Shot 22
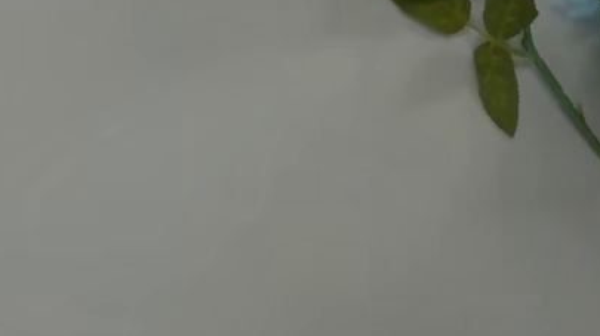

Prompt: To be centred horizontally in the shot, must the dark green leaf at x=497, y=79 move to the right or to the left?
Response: left

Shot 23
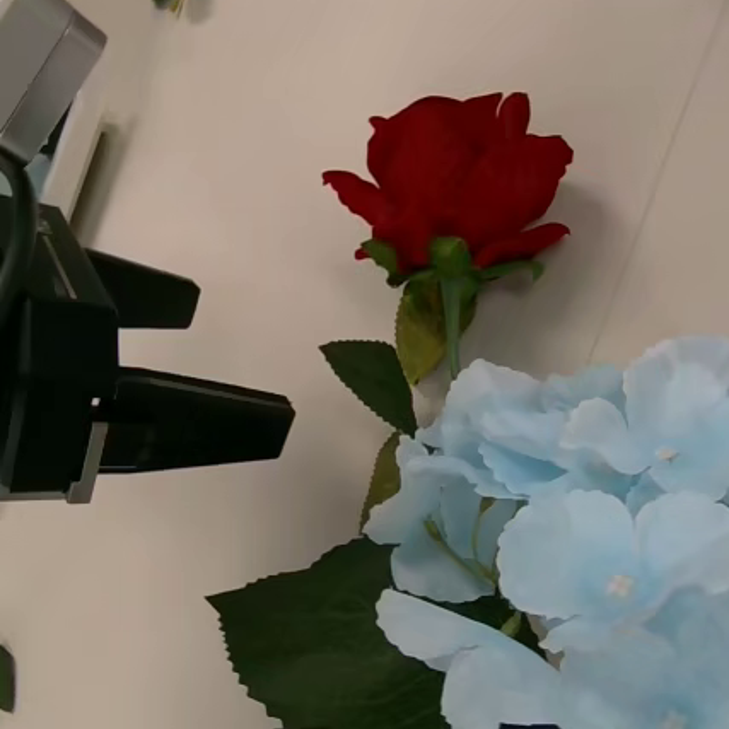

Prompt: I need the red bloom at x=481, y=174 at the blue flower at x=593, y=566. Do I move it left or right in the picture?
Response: right

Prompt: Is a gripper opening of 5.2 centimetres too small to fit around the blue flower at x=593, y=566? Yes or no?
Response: No.

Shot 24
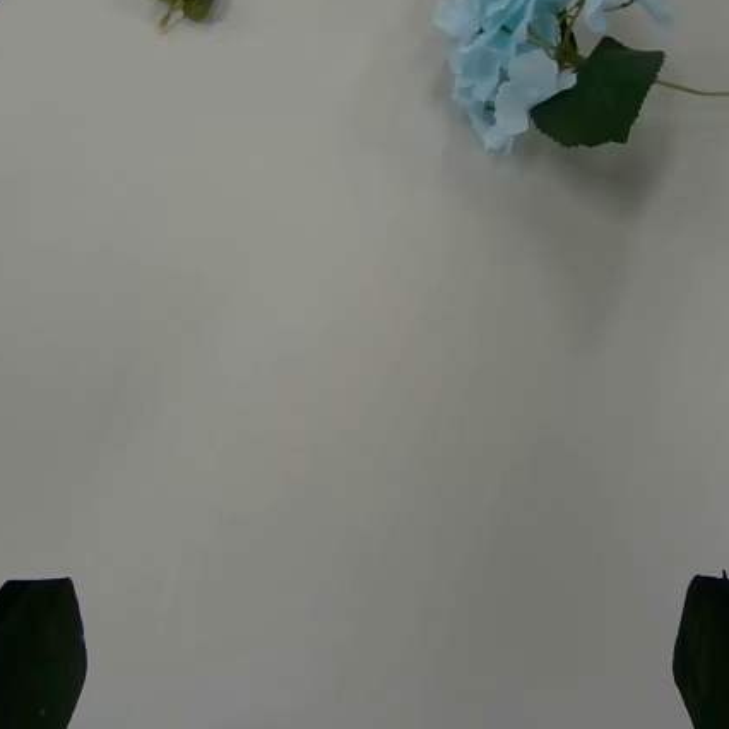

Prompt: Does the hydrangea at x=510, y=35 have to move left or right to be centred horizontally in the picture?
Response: left

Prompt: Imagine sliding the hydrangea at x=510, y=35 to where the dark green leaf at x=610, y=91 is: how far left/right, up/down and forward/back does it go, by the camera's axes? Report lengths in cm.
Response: 5.4 to the right / 4.4 down / 3.0 back

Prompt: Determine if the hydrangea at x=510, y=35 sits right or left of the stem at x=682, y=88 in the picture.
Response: left

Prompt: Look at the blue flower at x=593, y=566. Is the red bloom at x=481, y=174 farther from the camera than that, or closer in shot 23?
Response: farther

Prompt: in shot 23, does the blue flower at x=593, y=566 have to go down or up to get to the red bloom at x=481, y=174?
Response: up

